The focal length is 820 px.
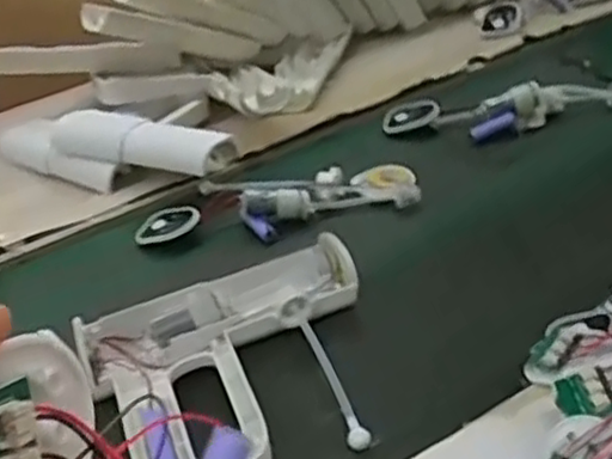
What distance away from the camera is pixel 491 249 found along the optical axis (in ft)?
2.530

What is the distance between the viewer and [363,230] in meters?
0.745

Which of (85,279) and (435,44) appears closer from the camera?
(85,279)

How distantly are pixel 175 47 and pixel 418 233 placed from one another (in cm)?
39.6

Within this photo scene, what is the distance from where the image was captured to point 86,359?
21.95 inches

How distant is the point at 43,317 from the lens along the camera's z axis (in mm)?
728

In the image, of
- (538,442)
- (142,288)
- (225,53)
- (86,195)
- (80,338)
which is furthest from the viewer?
(225,53)

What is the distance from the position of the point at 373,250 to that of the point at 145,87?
34.1 cm

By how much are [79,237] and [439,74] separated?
425mm

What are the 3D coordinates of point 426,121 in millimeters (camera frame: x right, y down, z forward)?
(123, -110, 832)

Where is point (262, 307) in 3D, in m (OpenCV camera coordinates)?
(-0.032, 0.058, 0.607)

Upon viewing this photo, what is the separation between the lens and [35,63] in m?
0.888

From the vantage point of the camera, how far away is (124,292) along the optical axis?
733mm

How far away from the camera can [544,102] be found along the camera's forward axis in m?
0.828

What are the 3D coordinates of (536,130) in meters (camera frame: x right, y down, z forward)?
(0.236, -0.101, 0.838)

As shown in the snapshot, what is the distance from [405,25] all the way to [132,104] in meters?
0.379

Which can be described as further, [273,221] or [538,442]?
[273,221]

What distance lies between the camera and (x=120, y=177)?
83.6 cm

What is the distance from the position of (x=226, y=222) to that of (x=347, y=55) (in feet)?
1.235

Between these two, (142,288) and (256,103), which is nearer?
(142,288)

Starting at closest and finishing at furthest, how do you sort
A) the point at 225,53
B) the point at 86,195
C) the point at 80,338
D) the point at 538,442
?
the point at 538,442 < the point at 80,338 < the point at 86,195 < the point at 225,53

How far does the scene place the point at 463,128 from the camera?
2.729 feet

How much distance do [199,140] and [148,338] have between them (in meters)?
0.240
